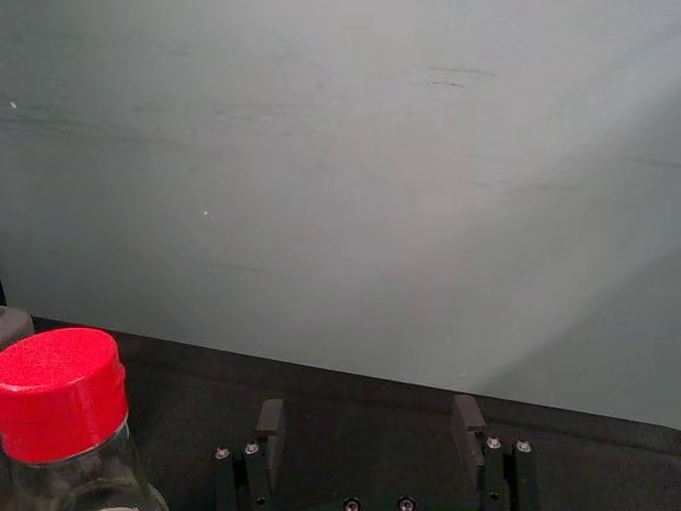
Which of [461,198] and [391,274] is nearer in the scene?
[461,198]

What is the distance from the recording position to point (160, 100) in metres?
0.622

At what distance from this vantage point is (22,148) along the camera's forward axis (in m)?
0.686

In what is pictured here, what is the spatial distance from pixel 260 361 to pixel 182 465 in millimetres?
126

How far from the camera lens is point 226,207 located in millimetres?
668

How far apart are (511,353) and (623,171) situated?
319 millimetres

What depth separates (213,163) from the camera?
0.645 m

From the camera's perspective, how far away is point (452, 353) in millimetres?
704

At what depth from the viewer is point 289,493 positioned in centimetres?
27.0

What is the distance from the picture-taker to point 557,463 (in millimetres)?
310

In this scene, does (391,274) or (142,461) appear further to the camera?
(391,274)

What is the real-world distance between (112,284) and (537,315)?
73.3 cm

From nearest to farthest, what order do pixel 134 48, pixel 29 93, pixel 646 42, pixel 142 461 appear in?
pixel 142 461
pixel 646 42
pixel 134 48
pixel 29 93

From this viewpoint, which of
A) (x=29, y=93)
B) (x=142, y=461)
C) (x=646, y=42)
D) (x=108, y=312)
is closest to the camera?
(x=142, y=461)

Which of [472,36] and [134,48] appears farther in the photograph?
[134,48]

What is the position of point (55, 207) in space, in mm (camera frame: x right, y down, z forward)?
(-490, -86, 717)

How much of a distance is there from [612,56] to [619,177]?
0.509 feet

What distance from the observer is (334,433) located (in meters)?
0.319

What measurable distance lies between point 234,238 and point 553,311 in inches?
20.48

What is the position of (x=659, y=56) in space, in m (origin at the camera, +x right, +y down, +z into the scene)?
(0.392, -0.245, 0.510)

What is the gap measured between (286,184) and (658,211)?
1.732 feet

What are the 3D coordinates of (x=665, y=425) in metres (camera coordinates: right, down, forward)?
(0.552, 0.286, 0.704)

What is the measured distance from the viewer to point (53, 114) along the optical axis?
0.656 m
